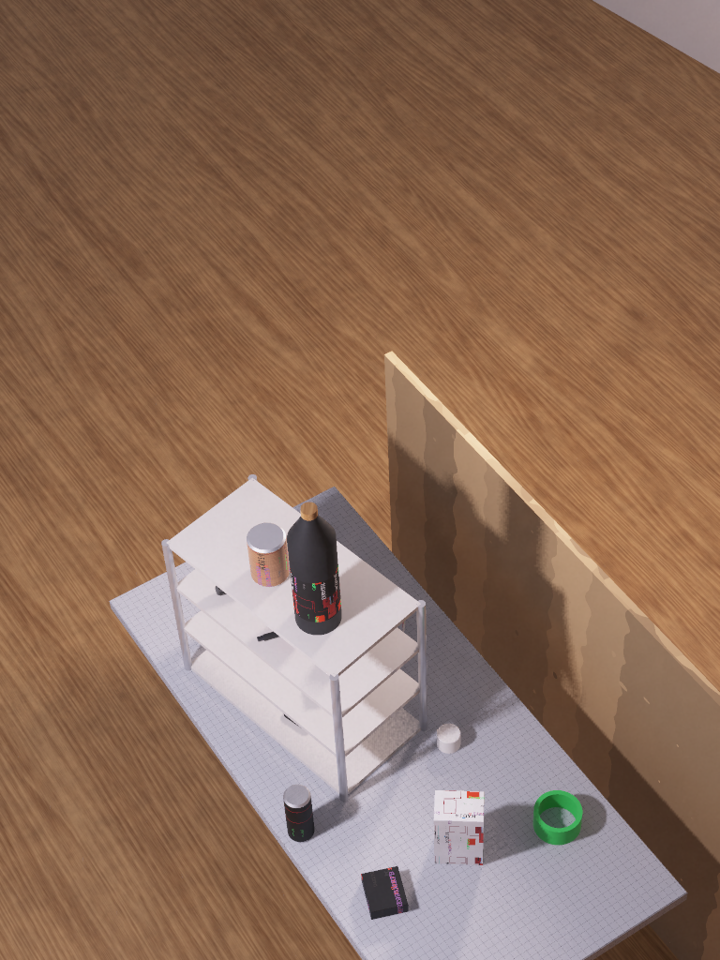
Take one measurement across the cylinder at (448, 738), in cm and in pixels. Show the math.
True size: about 5.8 cm
Endpoints: (448, 724), (448, 753)
Size in pixels = 753 - 724 = 29 px
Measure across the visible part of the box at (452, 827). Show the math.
True size: about 9.1 cm
Endpoints: (434, 827), (483, 827)
Size in pixels = 483 - 434 = 49 px
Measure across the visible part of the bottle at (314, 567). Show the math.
True size: about 8.6 cm
Endpoints: (290, 570), (337, 566)
Size in pixels = sqrt((337 - 290)^2 + (570 - 566)^2) = 47 px
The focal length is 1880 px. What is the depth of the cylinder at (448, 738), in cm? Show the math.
Depth = focal length * true size / size in pixels = 1880 * 5.8 / 29 = 376.0 cm
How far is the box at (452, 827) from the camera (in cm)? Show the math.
Depth = focal length * true size / size in pixels = 1880 * 9.1 / 49 = 349.1 cm
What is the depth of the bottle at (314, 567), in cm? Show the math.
Depth = focal length * true size / size in pixels = 1880 * 8.6 / 47 = 344.0 cm
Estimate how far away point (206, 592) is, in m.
3.736
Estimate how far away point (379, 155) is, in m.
6.073
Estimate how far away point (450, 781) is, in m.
3.750
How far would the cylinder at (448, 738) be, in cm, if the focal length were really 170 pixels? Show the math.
Depth = focal length * true size / size in pixels = 170 * 5.8 / 29 = 34.0 cm
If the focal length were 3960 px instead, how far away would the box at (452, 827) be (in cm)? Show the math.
Depth = focal length * true size / size in pixels = 3960 * 9.1 / 49 = 735.4 cm
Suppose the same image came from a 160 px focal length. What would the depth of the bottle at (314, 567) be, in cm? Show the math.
Depth = focal length * true size / size in pixels = 160 * 8.6 / 47 = 29.3 cm
